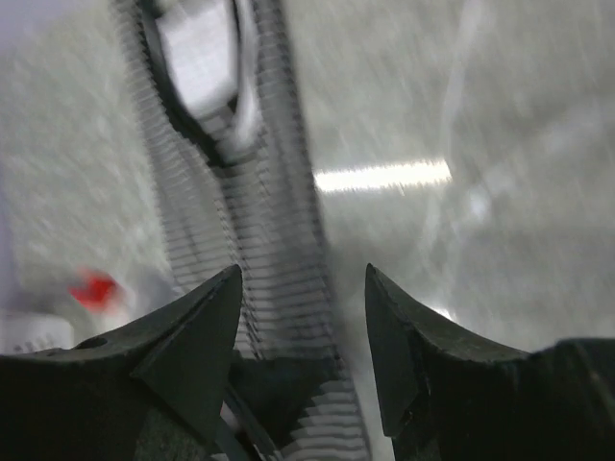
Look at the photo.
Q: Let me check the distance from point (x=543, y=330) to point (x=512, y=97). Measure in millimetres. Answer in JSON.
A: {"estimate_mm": 147}
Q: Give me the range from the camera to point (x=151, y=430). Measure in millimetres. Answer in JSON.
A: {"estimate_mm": 70}
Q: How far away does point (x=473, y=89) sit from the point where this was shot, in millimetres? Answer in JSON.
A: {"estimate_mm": 239}
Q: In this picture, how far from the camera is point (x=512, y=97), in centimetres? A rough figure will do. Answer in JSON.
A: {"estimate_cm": 23}
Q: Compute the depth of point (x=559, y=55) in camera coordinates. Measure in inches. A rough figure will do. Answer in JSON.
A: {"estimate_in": 8}
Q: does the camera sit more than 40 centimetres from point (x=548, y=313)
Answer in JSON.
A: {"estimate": false}
